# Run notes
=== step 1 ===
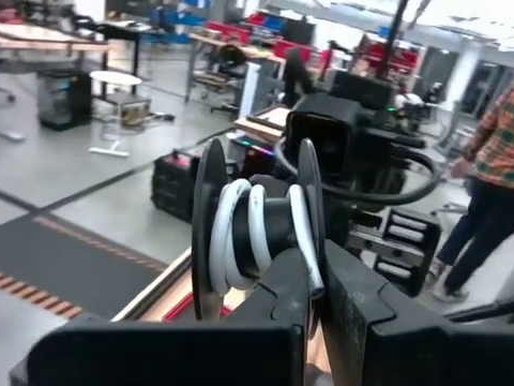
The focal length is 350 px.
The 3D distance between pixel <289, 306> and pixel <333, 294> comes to 2 centimetres.
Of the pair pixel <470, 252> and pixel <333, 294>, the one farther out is pixel <470, 252>.
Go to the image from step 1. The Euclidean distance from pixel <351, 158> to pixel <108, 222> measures 252 centimetres.
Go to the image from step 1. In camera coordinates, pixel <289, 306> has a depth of 6 centimetres.
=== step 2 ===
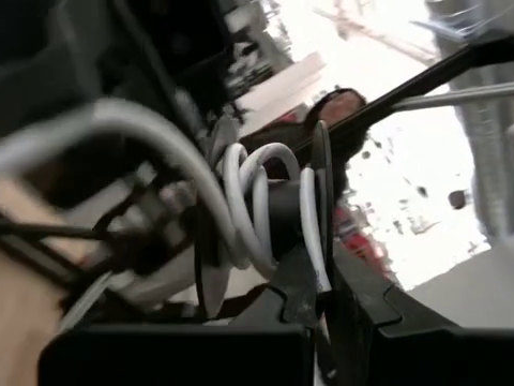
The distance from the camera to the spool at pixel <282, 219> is 11 centimetres.
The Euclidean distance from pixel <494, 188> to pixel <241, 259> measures 356 centimetres.
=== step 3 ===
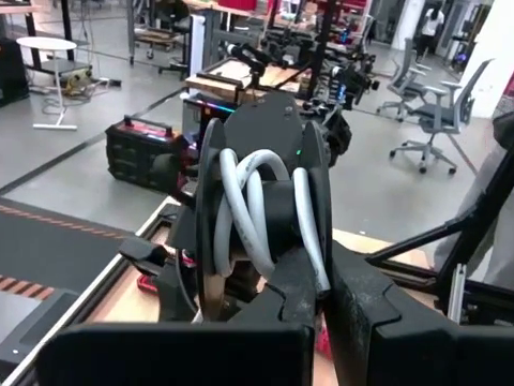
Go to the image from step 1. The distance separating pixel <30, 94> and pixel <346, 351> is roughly 543 centimetres.
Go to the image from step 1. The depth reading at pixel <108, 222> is 249 centimetres.
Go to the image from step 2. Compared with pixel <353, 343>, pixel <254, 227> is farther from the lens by 4 centimetres.
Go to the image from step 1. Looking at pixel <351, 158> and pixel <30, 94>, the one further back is pixel <30, 94>.
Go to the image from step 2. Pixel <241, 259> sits 11 centimetres from the camera.
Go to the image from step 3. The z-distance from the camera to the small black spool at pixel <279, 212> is 11 centimetres.
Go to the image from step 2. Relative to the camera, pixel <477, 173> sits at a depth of 292 centimetres.
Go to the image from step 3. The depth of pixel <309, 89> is 246 centimetres.
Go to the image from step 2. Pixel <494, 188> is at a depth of 295 centimetres.
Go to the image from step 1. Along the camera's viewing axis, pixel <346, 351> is 7 centimetres out.
